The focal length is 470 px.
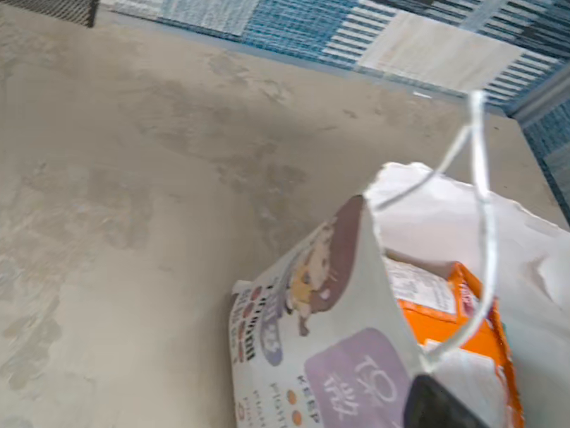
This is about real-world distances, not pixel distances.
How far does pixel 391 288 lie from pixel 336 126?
1.541 feet

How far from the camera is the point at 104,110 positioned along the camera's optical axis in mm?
514

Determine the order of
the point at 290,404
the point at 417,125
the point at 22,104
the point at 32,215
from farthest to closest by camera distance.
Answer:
the point at 417,125 > the point at 22,104 > the point at 32,215 > the point at 290,404

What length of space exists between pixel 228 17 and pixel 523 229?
470 millimetres

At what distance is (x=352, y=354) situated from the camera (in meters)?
0.29

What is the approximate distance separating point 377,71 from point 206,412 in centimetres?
59.0

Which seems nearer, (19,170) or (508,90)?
(19,170)

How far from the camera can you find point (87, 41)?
0.54 meters

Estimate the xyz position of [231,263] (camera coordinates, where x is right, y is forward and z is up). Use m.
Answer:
(-0.061, 0.520, -0.047)

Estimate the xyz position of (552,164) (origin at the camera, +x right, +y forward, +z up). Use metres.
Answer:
(0.453, 0.946, 0.091)

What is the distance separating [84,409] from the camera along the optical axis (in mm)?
393

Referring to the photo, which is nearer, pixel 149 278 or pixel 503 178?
pixel 149 278

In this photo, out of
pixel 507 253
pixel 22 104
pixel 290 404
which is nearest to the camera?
pixel 290 404

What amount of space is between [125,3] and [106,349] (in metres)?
0.43

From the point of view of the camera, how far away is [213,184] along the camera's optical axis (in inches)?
21.66

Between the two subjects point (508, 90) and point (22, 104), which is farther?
point (508, 90)

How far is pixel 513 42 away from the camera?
0.83 m

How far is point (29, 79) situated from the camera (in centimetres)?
47.9

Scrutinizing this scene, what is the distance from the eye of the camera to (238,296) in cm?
47.9

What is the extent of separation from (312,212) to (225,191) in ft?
0.38

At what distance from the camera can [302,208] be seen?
0.60m

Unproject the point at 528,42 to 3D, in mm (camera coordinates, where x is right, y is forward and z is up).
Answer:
(385, 836, 266)

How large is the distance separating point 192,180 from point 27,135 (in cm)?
18.7
